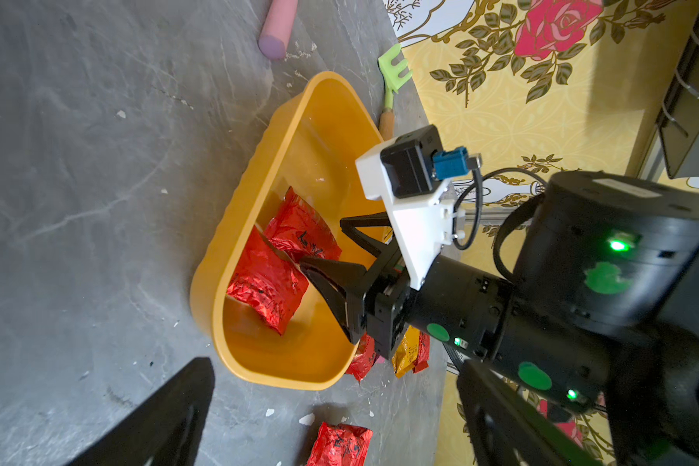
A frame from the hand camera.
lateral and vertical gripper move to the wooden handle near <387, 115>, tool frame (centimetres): 9.2 right / 4.8 up
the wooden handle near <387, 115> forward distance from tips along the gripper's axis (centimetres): 38.2
